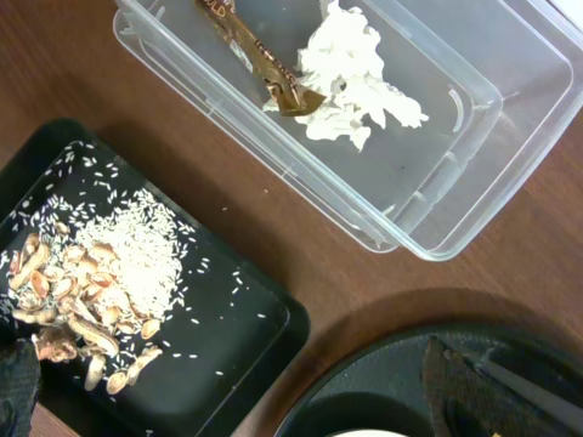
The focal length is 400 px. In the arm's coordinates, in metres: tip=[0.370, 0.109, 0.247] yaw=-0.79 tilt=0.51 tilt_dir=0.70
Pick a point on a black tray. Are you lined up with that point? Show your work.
Black tray: pixel (186, 401)
Spot straight below the gripper: (218, 273)
Gap right in the image ≈ -0.026 m
Gap up in the image ≈ -0.112 m
Image right, in the arm's axes = (cos(yaw), sin(yaw)) = (cos(-0.79), sin(-0.79)) = (0.704, -0.710)
Image up, in the arm's axes = (-sin(yaw), cos(yaw)) = (0.710, 0.704)
Move = gap right × image right + gap up × image up = -0.026 × (0.704, -0.710) + (-0.112) × (0.710, 0.704) = (-0.098, -0.060) m
Target = tip + move = (0.370, 0.109) + (-0.098, -0.060) = (0.272, 0.049) m
Distance to move = √((-0.098)² + (-0.060)²) = 0.115 m
Lined up (within 0.02 m)? 0.115 ≥ 0.02, so no
